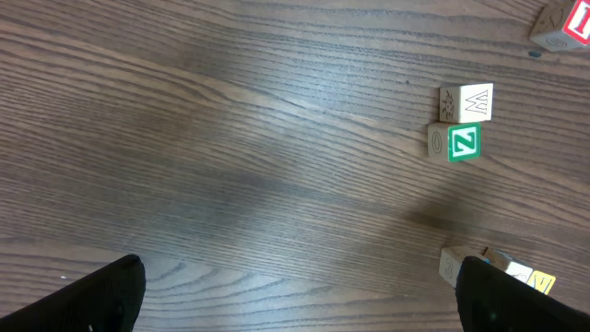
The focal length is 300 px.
I need to point straight at the yellow block at (541, 280). How much left/right, how much up/down? Tell me briefly.

You'd go 24.5 centimeters to the right and 16.0 centimeters down.

The whitish block at (466, 100) — how much sideways and how much up or down to line up? Tell me briefly.

That's 13.9 centimeters to the right and 1.4 centimeters up.

Lateral offset, tool tip to the cube at (454, 138)? Tell me briefly.

Best guess: 13.1 centimeters to the right.

Going 6 centimeters along the direction the fingers point: short of the yellow block at (541, 280) still? Yes or no?

yes

Please estimate how far the whitish block at (466, 100) lies ahead of the gripper tips along its pointing axis. Tell me briefly.

Estimated 17.1 centimeters.

